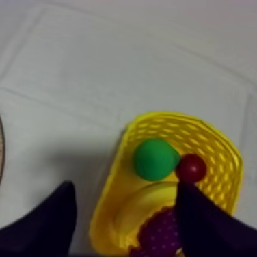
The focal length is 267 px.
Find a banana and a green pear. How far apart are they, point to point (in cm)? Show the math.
Banana: at (137, 204), depth ≈ 39.1 cm
Green pear: at (155, 159), depth ≈ 37.0 cm
Difference in the image plane ≈ 7.6 cm
Depth difference = 39.1 - 37.0 = 2.1 cm
Total distance = √(difference in the image plane² + depth difference²) = √(7.6² + 2.1²) = 7.9 cm
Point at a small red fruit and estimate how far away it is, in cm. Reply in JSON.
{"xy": [192, 167], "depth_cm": 39.4}
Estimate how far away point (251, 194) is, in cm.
44.6
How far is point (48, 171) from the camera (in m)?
0.386
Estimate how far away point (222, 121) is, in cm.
47.1
